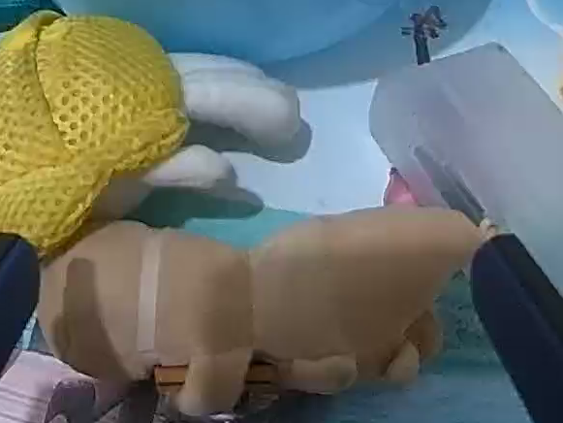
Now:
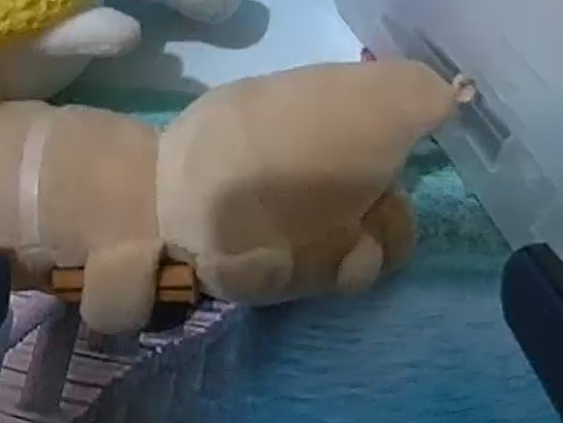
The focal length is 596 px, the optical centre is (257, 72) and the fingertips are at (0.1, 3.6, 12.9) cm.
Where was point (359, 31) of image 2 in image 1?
[390, 154]
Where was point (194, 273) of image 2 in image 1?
[276, 372]
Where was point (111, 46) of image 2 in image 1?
[207, 181]
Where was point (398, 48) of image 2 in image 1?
[430, 180]
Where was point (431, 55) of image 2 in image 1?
[459, 192]
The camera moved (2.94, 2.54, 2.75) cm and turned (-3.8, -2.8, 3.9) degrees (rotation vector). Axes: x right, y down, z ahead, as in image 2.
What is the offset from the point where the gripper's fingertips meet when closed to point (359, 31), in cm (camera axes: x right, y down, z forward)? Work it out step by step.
In image 1: (390, 154)
Lens distortion: small
With the camera's turn undone = (390, 154) rotated by (3.8, 2.8, -3.9) degrees = (424, 105)
Parallax in y = 105 - 31 = 74 px
Pixels from centre = 105 - 72 = 33 px
Depth = (focal length · move down - pixels from centre · move ahead) / parallax = (596 · 2.54 - 33 · 2.75) / 74 = (1513.84 - 90.75) / 74 = 1423.09 / 74 = 19.2 cm
Right of the camera = (x - centre x) · depth / focal length = (359 - 257) · 19.2 / 596 = 3.3 cm
Down from the camera = (y - centre y) · depth / focal length = (31 - 72) · 19.2 / 596 = -1.3 cm
Offset = (right, down, depth) - fingertips = (3.3, -1.3, 19.2) - (0.1, 3.6, 12.9) = (3.2, -4.9, 6.3) cm
Would the fingertips close on that exact spot? no
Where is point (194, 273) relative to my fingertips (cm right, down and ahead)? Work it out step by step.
In image 1: (276, 372)
Lens distortion: noticeable, but triangulation still works here
With the camera's turn undone = (276, 372) rotated by (3.8, 2.8, -3.9) degrees = (323, 322)
Parallax in x = 323 - 194 = 129 px
Pixels from centre = 323 - 257 = 66 px
Depth = (focal length · move right - pixels from centre · move ahead) / parallax = (596 · 2.94 - 66 · 2.75) / 129 = (1752.24 - 181.5) / 129 = 1570.74 / 129 = 12.2 cm
Right of the camera ≈ -1.4 cm
Down from the camera ≈ 4.3 cm
Offset = (right, down, depth) - fingertips = (-1.4, 4.3, 12.2) - (0.1, 3.6, 12.9) = (-1.5, 0.7, -0.7) cm
Would the fingertips close on that exact spot? yes
